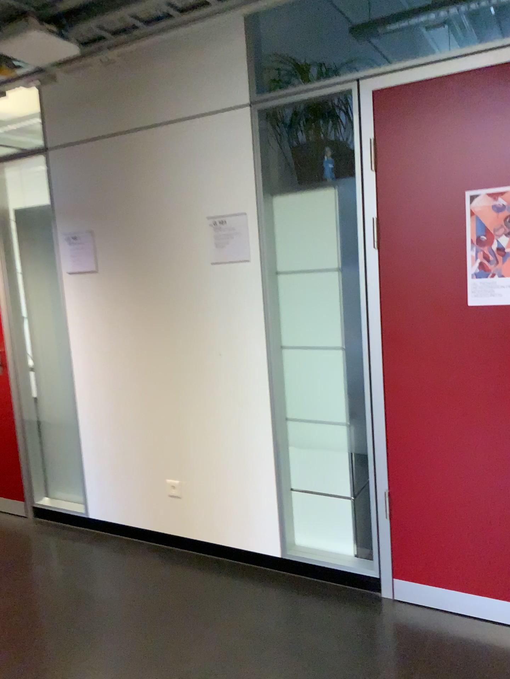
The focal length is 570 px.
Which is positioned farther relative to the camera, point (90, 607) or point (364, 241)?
point (90, 607)

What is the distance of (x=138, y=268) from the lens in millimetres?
2854

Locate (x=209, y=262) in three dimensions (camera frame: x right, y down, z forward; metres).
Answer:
(-0.21, -0.32, 2.64)

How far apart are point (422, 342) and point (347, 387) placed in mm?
408

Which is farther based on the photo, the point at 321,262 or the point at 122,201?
the point at 122,201

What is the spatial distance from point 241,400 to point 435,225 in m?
1.17

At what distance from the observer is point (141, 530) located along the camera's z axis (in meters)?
3.10

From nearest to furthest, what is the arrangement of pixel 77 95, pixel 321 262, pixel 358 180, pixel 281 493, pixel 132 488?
pixel 358 180, pixel 321 262, pixel 281 493, pixel 77 95, pixel 132 488

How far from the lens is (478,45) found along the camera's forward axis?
2.00 metres

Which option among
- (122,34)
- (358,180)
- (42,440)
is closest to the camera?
(122,34)

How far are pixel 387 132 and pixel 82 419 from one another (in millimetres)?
2166

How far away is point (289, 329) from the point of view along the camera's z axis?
2.63 meters

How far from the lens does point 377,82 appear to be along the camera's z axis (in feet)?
7.00

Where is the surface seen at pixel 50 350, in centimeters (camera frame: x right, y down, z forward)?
(-122, 11, 340)

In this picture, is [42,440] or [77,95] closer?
[77,95]

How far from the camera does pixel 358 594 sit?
247 centimetres

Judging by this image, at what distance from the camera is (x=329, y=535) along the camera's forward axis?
2674 millimetres

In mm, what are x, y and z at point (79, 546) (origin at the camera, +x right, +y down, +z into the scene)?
(-945, 1165, 3076)

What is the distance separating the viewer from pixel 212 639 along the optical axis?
224cm

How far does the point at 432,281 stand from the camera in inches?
85.6

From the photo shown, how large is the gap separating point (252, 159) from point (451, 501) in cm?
165

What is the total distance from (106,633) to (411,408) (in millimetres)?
1551

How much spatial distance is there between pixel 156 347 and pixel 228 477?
74cm
